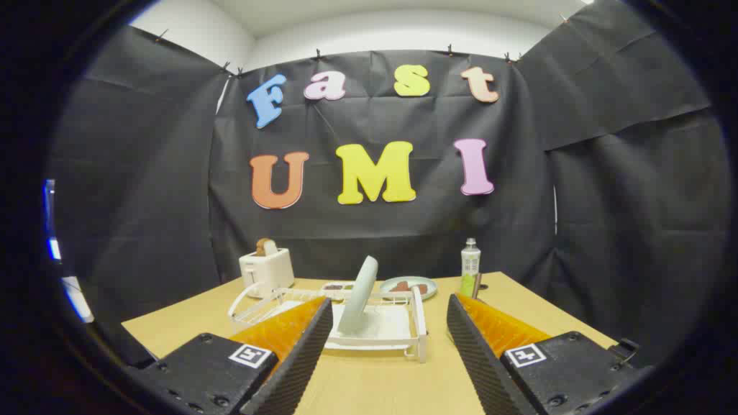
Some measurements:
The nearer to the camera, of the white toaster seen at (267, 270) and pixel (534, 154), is the white toaster seen at (267, 270).
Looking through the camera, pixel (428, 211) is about 98.3 cm away.
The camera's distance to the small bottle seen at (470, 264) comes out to 62.1 cm.
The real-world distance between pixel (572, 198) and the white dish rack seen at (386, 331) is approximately 100.6 cm.
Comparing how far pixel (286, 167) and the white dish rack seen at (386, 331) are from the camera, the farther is pixel (286, 167).
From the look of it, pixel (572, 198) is 75.1 cm from the camera.
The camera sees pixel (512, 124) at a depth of 95.2 cm.
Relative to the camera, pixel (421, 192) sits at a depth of 99.7 cm.
